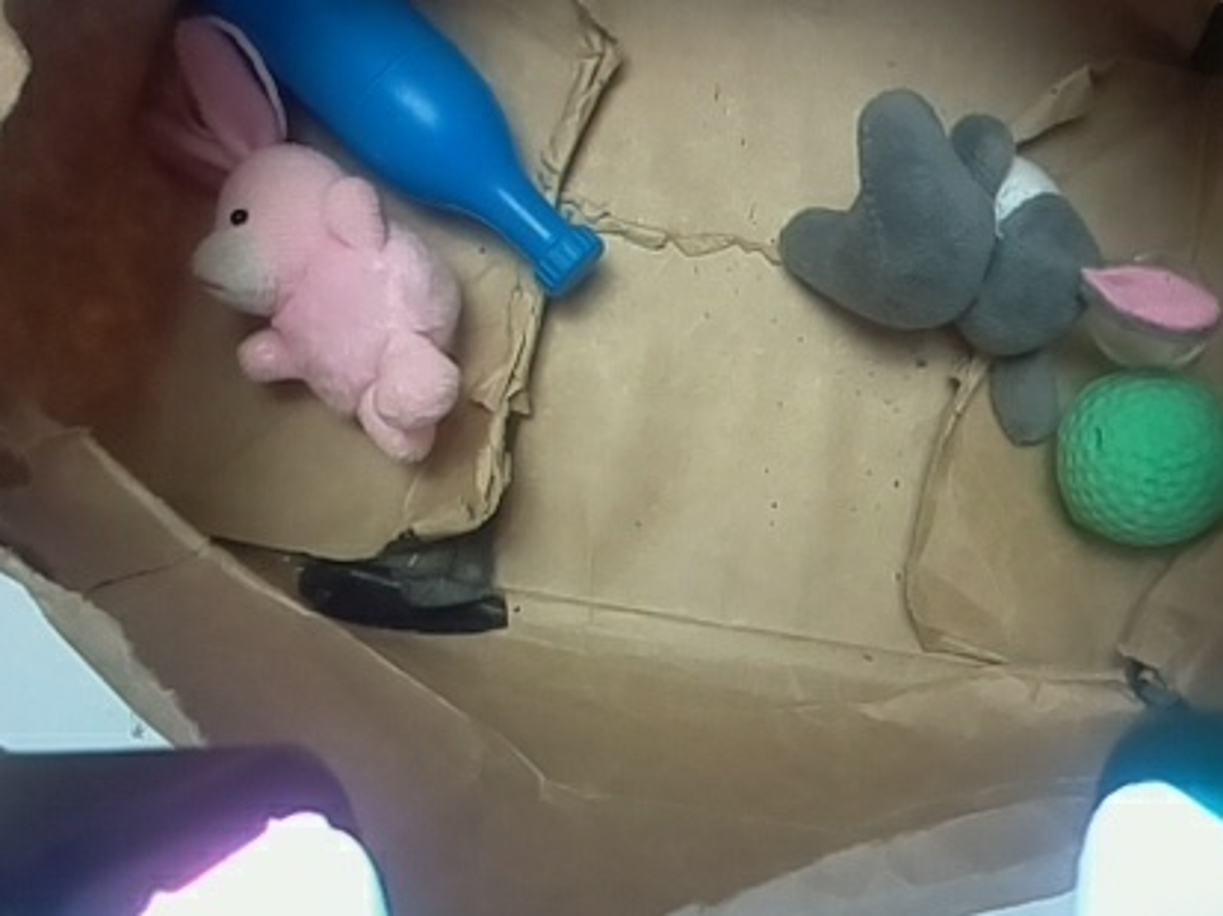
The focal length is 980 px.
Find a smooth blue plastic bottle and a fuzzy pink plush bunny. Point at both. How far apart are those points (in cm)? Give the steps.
Smooth blue plastic bottle: at (373, 66), depth ≈ 21.9 cm
Fuzzy pink plush bunny: at (329, 273), depth ≈ 21.6 cm
Gap in the image plane ≈ 4.9 cm
Depth gap = 21.9 - 21.6 = 0.3 cm
Straight-line distance = √(gap in the image plane² + depth gap²) = √(4.9² + 0.3²) = 4.9 cm
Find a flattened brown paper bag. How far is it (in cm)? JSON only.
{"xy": [683, 687], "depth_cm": 23.1}
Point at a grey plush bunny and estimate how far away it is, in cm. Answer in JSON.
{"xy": [964, 258], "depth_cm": 19.6}
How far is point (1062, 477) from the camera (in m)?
0.23
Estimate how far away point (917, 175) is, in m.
0.19
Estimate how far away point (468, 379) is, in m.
0.24
